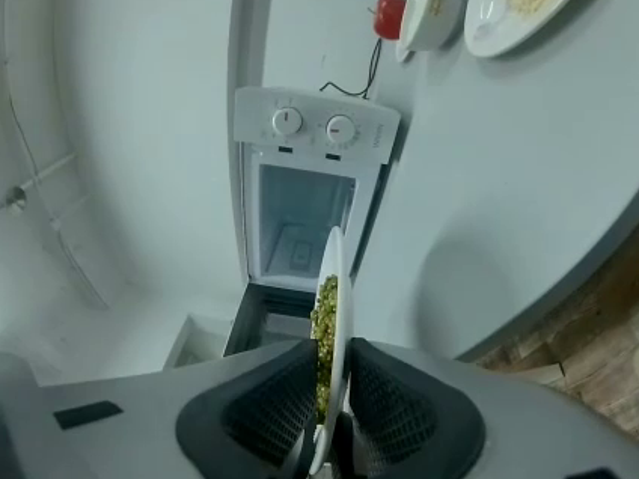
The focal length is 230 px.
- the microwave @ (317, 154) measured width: 24.2 cm.
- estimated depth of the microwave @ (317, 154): 36.6 cm.
